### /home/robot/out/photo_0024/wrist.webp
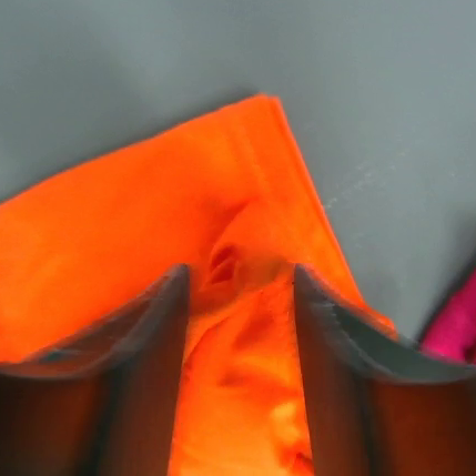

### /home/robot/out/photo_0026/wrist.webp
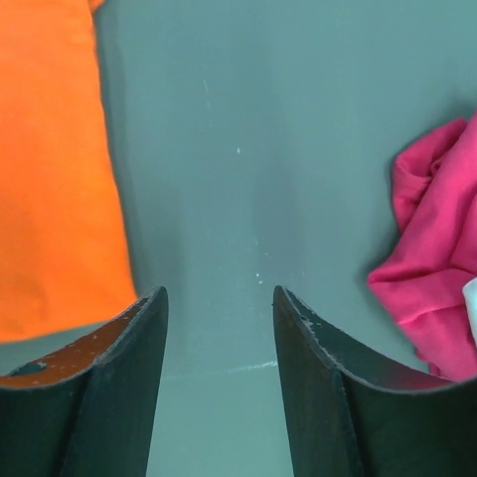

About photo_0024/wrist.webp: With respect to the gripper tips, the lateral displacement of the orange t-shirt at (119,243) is 4.9 centimeters to the left.
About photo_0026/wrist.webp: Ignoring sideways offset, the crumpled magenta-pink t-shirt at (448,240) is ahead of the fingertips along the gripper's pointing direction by 8.0 centimeters.
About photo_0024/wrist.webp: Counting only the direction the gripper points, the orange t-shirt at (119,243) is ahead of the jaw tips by 2.1 centimeters.
